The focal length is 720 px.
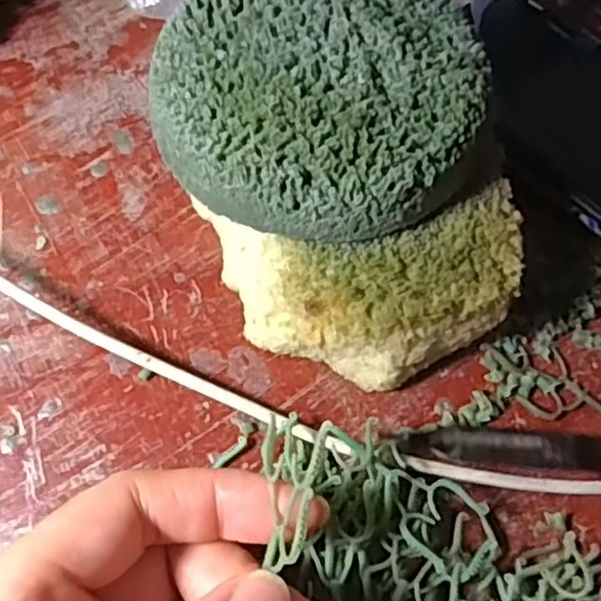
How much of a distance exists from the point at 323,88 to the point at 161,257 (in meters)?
0.09

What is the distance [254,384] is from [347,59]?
106 millimetres

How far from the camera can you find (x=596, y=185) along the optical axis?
0.893ft

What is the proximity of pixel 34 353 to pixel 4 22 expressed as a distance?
15.3 cm

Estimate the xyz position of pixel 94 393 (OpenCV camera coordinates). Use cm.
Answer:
(-6.7, 3.0, 23.2)

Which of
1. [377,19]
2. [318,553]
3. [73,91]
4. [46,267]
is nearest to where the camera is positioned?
[318,553]

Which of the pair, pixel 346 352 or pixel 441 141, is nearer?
pixel 441 141

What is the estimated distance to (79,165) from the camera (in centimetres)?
27.0

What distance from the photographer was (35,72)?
288 mm

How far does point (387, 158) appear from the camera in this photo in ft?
0.65

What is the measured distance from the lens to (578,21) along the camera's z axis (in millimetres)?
304

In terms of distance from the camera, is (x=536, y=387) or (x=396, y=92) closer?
(x=396, y=92)

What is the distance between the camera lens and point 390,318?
0.21 m

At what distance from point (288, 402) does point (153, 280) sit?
0.211 feet

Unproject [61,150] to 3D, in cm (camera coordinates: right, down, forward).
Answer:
(-9.1, -5.7, 27.2)

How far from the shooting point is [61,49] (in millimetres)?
295

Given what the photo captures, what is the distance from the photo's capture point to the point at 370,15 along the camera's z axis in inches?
8.72

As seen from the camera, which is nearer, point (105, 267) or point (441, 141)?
point (441, 141)

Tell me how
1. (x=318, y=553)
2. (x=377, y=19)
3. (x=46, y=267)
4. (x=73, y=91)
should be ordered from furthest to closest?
(x=73, y=91), (x=46, y=267), (x=377, y=19), (x=318, y=553)

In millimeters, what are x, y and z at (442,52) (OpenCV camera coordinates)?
(43, -75, 216)

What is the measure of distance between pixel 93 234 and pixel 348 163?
0.352 feet

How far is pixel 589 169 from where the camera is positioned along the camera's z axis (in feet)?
0.91
